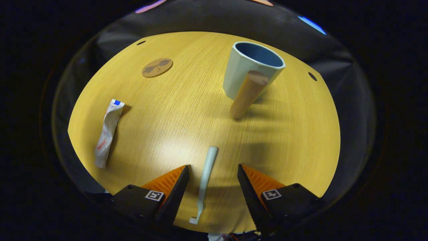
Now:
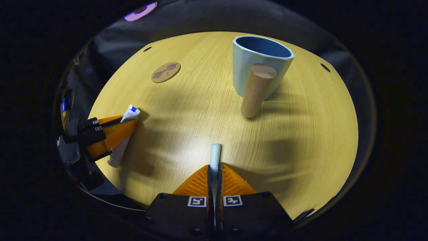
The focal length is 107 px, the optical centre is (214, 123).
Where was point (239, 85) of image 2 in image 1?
[230, 87]
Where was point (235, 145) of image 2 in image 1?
[222, 144]
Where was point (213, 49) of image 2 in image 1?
[207, 50]
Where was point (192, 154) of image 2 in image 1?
[180, 151]
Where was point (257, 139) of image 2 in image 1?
[243, 138]
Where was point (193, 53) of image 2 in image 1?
[186, 51]
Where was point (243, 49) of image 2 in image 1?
[241, 55]
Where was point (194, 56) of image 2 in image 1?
[187, 54]
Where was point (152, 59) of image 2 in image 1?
[145, 53]
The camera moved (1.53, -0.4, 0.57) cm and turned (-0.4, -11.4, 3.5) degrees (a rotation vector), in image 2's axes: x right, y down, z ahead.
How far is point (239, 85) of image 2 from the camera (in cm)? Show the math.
Same point in image 1: (230, 87)
Lens distortion: too large to triangulate
Depth: about 15.1 cm
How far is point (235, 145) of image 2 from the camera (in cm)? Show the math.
Same point in image 1: (222, 144)
Lens distortion: too large to triangulate
Depth: about 14.9 cm
